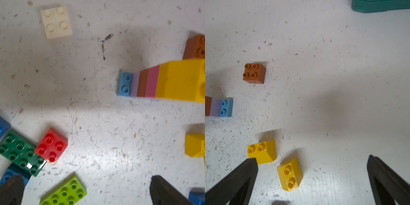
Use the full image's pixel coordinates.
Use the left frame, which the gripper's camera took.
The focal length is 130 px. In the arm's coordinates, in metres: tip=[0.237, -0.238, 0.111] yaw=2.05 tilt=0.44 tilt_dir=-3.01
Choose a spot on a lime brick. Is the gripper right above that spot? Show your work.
Lime brick: pixel (62, 196)
Going straight down, the gripper lands at: (76, 140)
Offset right in the picture: about -0.019 m
Offset up in the picture: about -0.070 m
Picture right, in the arm's axes = (cos(yaw), sin(yaw)) = (cos(2.05), sin(2.05)) = (-0.461, 0.887)
Picture up, in the arm's axes = (-sin(yaw), cos(yaw)) = (-0.887, -0.461)
Move = offset right * picture right + offset up * picture up = -0.019 * (-0.461, 0.887) + (-0.070) * (-0.887, -0.461) = (0.071, 0.015) m
New position = tip + move = (0.237, -0.238) + (0.071, 0.015) = (0.308, -0.223) m
Length of the move = sqrt(0.071^2 + 0.015^2) = 0.073 m
Lined up (within 0.02 m)? 0.073 >= 0.02, so no
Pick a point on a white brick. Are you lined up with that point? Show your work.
White brick: pixel (56, 22)
Going straight down, the gripper lands at: (76, 140)
Offset right in the picture: about -0.025 m
Offset up in the picture: about 0.141 m
Picture right, in the arm's axes = (cos(yaw), sin(yaw)) = (cos(2.05), sin(2.05)) = (-0.461, 0.887)
Picture up, in the arm's axes = (-sin(yaw), cos(yaw)) = (-0.887, -0.461)
Move = offset right * picture right + offset up * picture up = -0.025 * (-0.461, 0.887) + 0.141 * (-0.887, -0.461) = (-0.114, -0.087) m
New position = tip + move = (0.237, -0.238) + (-0.114, -0.087) = (0.123, -0.325) m
Length of the move = sqrt((-0.114)^2 + (-0.087)^2) = 0.143 m
Lined up (within 0.02 m)? 0.143 >= 0.02, so no
